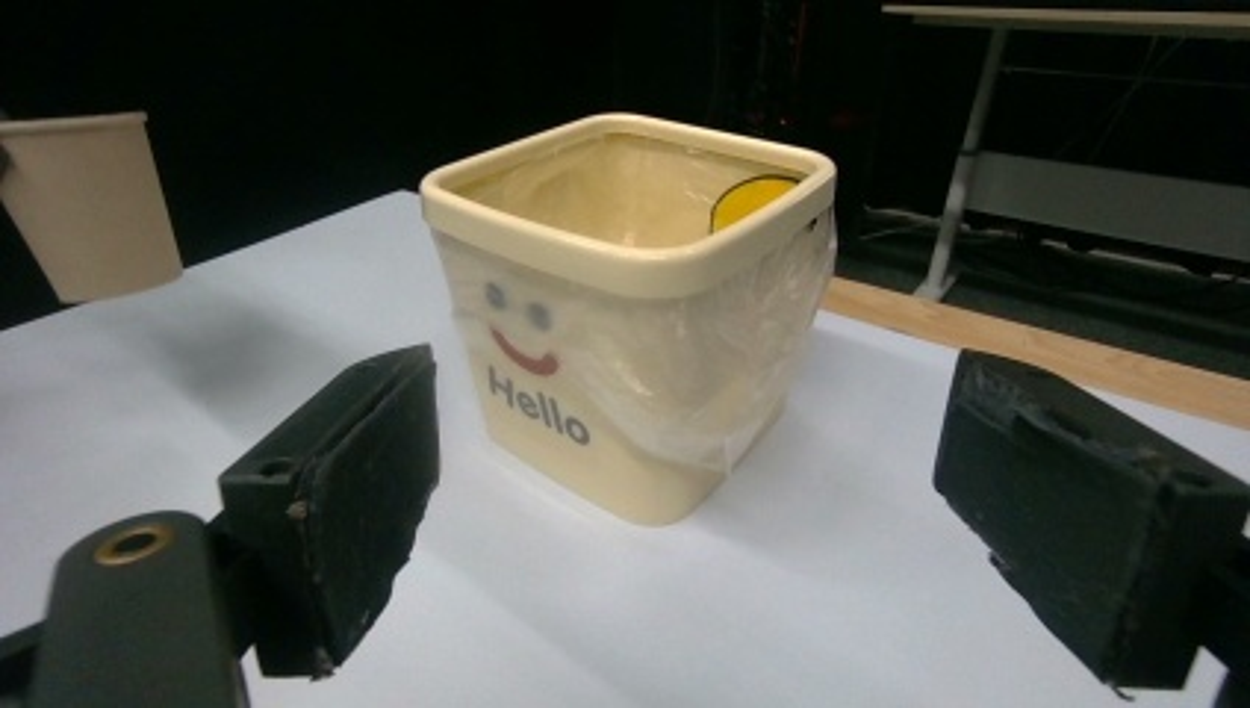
Comparing how far the brown paper cup at (81, 184) and the cream square bin at (635, 314) are from the camera, the nearer is the cream square bin.
The straight-line distance between the cream square bin at (635, 314) and the brown paper cup at (81, 184) is 0.260 metres.
The cream square bin at (635, 314) measures 0.185 metres across.
